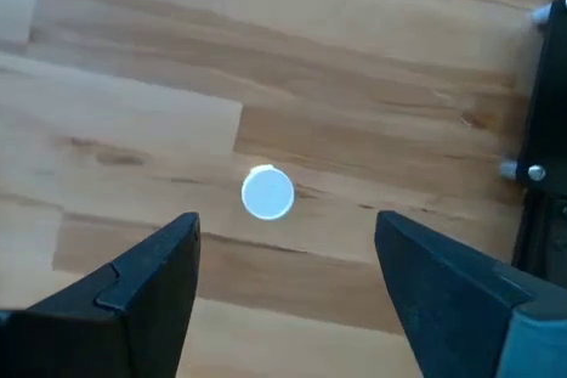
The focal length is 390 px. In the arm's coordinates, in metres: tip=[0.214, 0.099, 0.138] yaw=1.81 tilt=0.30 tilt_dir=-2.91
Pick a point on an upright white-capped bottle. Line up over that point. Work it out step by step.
Upright white-capped bottle: at (267, 193)
Where the gripper would land: (276, 185)
Offset right in the image ≈ -0.004 m
Offset up in the image ≈ -0.005 m
Image right, in the arm's axes = (cos(yaw), sin(yaw)) = (cos(1.81), sin(1.81)) = (-0.237, 0.972)
Image up, in the arm's axes = (-sin(yaw), cos(yaw)) = (-0.972, -0.237)
Move = offset right · image right + offset up · image up = -0.004 · (-0.237, 0.972) + (-0.005) · (-0.972, -0.237) = (0.006, -0.003) m
New position = tip + move = (0.214, 0.099) + (0.006, -0.003) = (0.220, 0.096) m
Distance to move = √(0.006² + (-0.003)²) = 0.007 m
Lined up already (within 0.02 m)? 0.007 < 0.02, so yes
